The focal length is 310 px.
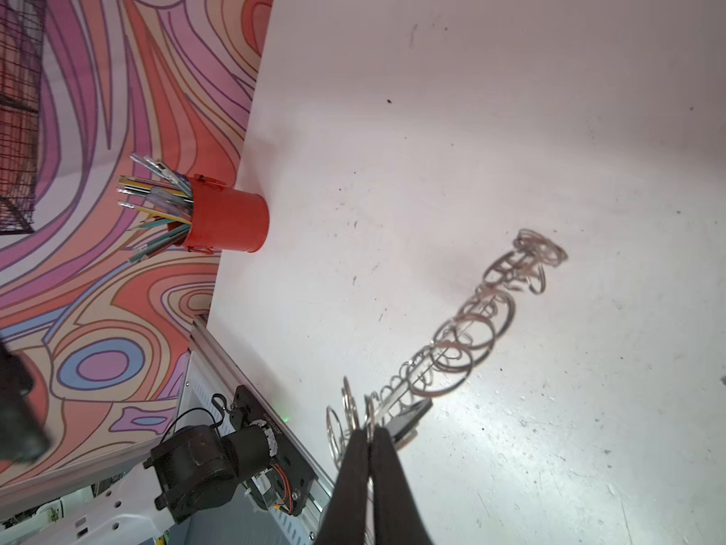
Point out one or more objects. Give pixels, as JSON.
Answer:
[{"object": "black tag", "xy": [412, 415]}]

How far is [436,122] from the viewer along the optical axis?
31.6 cm

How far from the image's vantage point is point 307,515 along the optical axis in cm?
41.2

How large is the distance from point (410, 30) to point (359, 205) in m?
0.189

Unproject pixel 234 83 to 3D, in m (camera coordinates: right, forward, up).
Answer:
(-0.230, 0.553, 0.317)

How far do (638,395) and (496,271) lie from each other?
0.127 meters

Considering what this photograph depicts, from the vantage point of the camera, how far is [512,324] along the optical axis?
265 millimetres

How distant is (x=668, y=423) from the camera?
202 mm

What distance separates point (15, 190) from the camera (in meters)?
0.400

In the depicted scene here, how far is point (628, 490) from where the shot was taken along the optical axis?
0.214 metres

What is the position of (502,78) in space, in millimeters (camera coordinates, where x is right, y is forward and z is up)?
(128, 276, 165)

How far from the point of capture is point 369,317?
363 millimetres

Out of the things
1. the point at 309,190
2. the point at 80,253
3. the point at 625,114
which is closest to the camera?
the point at 625,114

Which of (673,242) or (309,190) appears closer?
(673,242)

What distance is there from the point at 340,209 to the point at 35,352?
51.7cm

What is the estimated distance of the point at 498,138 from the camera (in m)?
0.277

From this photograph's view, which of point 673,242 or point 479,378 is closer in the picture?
point 673,242

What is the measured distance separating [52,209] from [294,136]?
1.158 ft
